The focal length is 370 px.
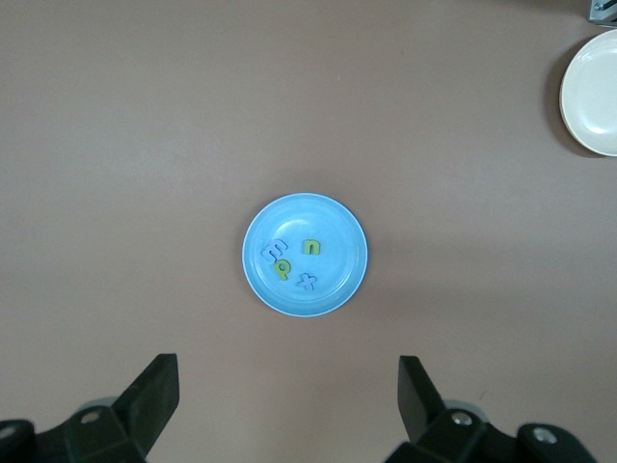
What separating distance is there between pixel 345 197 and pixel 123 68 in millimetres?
406

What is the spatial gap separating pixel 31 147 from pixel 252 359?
1.615 ft

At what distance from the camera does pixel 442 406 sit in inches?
4.52

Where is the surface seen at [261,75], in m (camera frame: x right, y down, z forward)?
(-0.079, -0.255, 0.594)

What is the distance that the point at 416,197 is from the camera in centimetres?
62.4

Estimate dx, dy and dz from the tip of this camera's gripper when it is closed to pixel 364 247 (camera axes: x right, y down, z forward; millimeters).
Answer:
(95, -44, 434)

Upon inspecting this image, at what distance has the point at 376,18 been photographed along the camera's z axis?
23.43 inches

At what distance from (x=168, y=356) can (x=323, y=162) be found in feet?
1.639

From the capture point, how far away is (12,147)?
0.584 metres

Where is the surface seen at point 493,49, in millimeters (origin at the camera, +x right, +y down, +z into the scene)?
(298, -306, 609)

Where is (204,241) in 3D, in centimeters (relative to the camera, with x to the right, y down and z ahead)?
(-17.5, 1.0, 61.3)

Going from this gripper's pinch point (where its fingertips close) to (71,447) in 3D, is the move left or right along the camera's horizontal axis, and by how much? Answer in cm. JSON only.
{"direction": "left", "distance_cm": 5.0}

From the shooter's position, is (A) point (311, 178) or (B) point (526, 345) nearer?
(A) point (311, 178)

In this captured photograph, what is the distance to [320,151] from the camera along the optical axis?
609 mm

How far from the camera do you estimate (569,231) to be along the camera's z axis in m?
0.642

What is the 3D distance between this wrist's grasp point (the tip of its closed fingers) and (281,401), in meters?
0.532

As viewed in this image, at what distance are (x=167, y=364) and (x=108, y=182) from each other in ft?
1.798

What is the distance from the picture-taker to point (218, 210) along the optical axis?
2.000ft

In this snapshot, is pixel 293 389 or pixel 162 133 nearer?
pixel 162 133

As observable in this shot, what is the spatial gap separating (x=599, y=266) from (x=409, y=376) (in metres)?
0.700

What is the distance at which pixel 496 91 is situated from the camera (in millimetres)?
615

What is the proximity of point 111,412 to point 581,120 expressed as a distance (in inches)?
29.76

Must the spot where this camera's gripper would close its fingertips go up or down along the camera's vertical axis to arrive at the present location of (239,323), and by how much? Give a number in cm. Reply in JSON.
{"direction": "down", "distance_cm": 8.6}

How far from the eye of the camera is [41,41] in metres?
0.572
